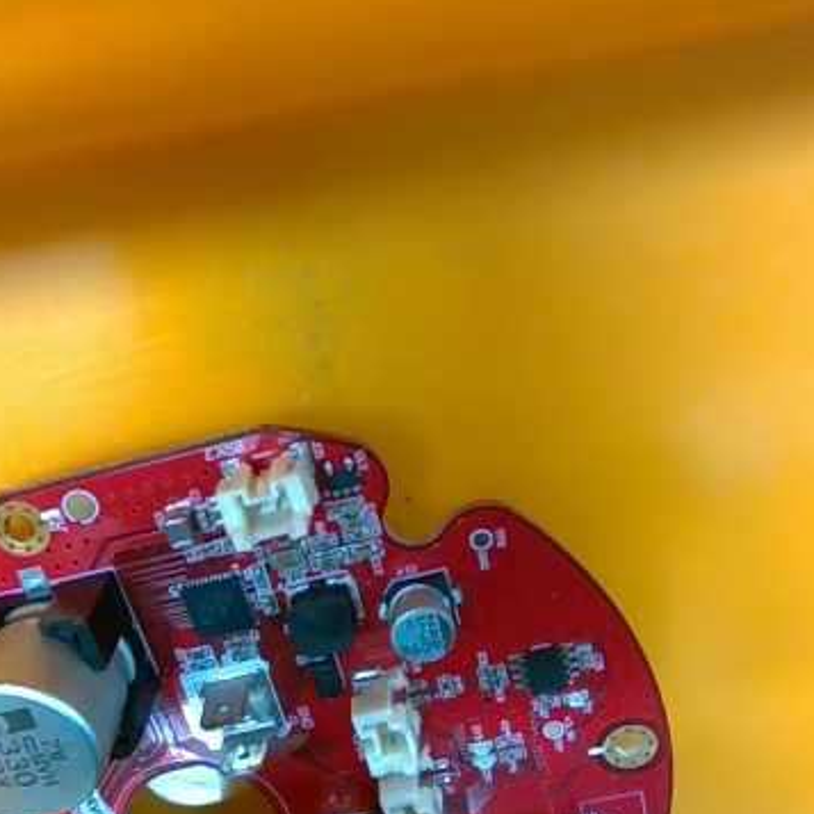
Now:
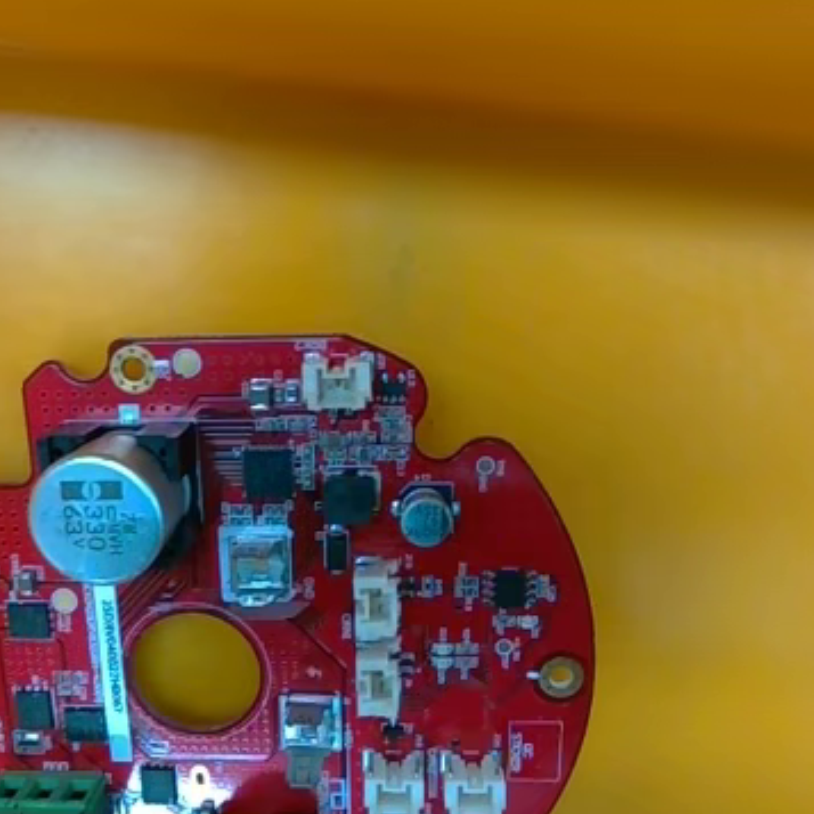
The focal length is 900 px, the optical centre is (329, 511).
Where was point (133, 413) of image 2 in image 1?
[37, 578]
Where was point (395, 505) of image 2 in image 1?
[382, 608]
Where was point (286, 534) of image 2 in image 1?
[261, 667]
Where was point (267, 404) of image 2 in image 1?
[192, 536]
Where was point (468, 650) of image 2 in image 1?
[511, 742]
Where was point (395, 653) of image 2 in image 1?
[425, 769]
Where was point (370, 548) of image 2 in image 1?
[366, 661]
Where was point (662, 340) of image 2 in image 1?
[673, 300]
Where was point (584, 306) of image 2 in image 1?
[564, 285]
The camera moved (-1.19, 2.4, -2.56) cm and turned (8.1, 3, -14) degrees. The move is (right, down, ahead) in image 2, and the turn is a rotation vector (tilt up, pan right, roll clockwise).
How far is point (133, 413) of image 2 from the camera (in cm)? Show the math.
Match in image 1: (37, 578)
Lens distortion: small
With the camera's turn undone = (37, 578) rotated by (-8.1, -3, 14) degrees = (-44, 628)
Shift in y = 628 - 413 = 215 px
Pixels from centre = 628 - 511 = 117 px
Depth = (focal length * move down - pixels from centre * move ahead) / shift = (900 * 2.4 - 117 * (-2.56)) / 215 = (2160 - (-299.52)) / 215 = 2459.52 / 215 = 11.4 cm
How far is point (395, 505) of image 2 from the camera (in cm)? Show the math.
Match in image 1: (382, 608)
Lens distortion: small
With the camera's turn undone = (382, 608) rotated by (-8.1, -3, 14) degrees = (295, 743)
Shift in y = 743 - 505 = 238 px
Pixels from centre = 743 - 511 = 232 px
Depth = (focal length * move down - pixels from centre * move ahead) / shift = (900 * 2.4 - 232 * (-2.56)) / 238 = (2160 - (-593.92)) / 238 = 2753.92 / 238 = 11.6 cm
